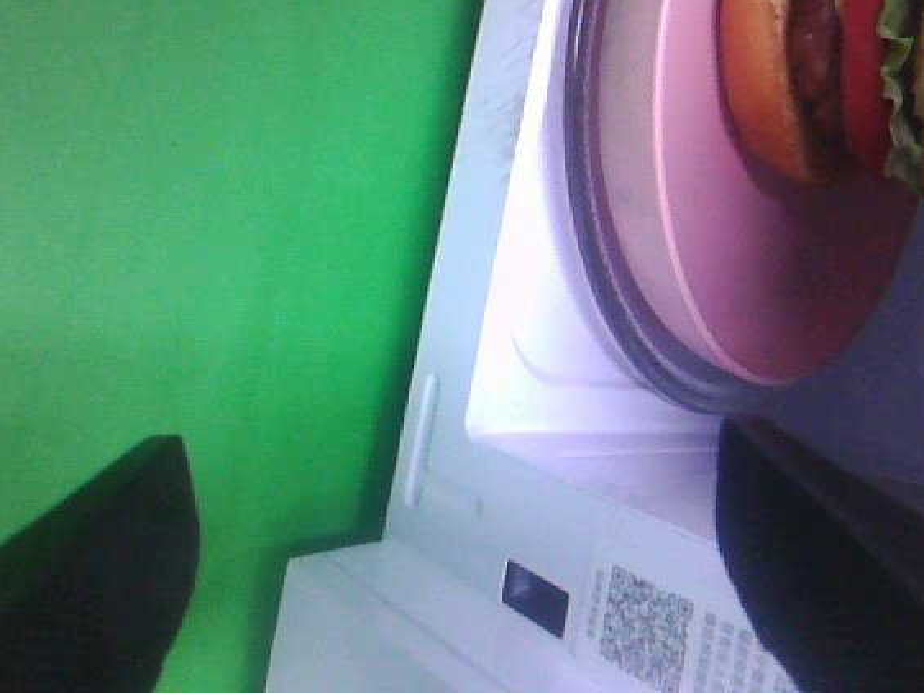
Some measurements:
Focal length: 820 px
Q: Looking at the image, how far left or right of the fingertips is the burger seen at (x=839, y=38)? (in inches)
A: right by 4.7 inches
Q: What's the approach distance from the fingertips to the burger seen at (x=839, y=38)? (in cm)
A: 14.9 centimeters
